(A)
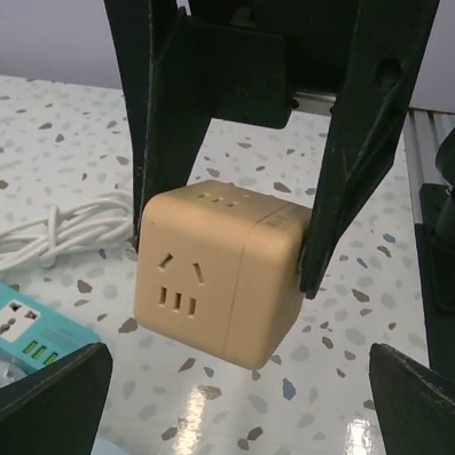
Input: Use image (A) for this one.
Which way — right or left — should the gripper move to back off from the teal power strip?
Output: right
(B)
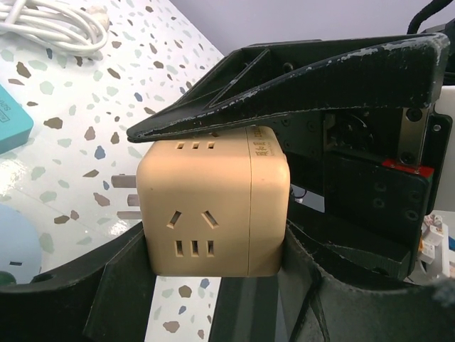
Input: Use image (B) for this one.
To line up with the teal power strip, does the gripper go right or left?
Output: left
